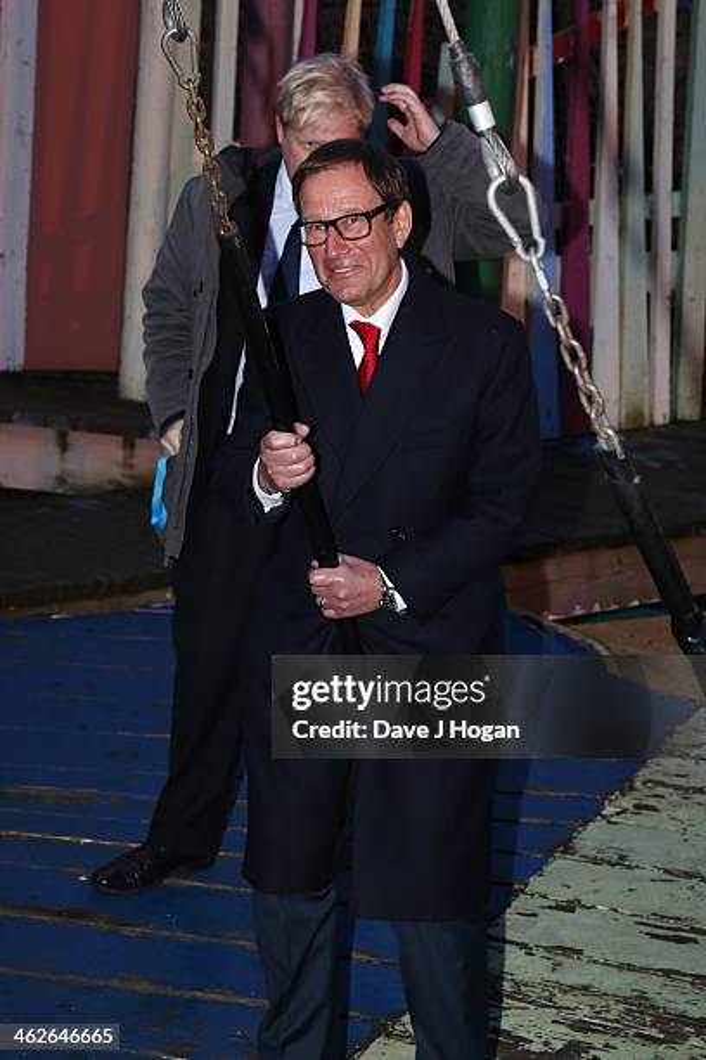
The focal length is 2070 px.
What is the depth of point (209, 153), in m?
2.979
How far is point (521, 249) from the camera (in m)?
3.049
